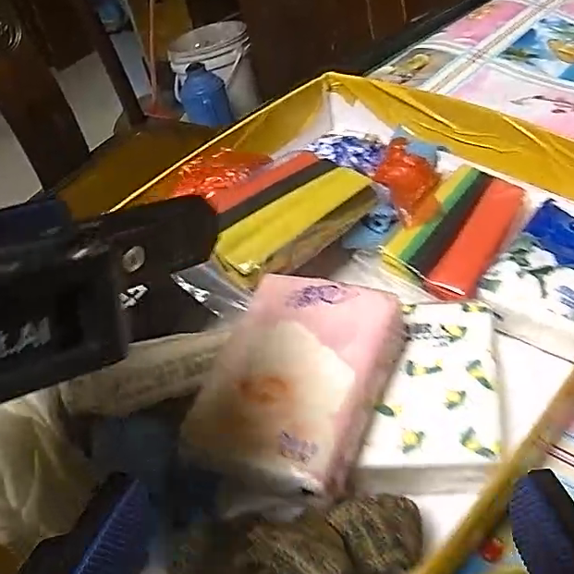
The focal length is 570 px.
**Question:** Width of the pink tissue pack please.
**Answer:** 5.4 cm.

